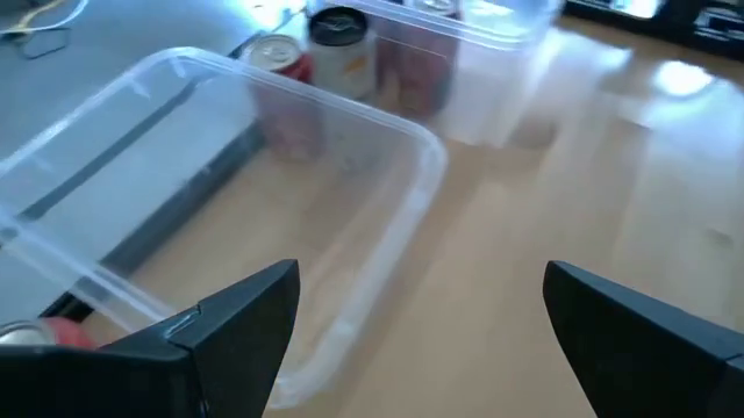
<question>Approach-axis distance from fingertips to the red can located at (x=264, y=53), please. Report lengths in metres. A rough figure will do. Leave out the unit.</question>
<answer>0.27</answer>
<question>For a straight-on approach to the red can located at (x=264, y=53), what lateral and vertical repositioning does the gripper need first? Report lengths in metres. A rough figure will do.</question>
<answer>left: 0.11, up: 0.08</answer>
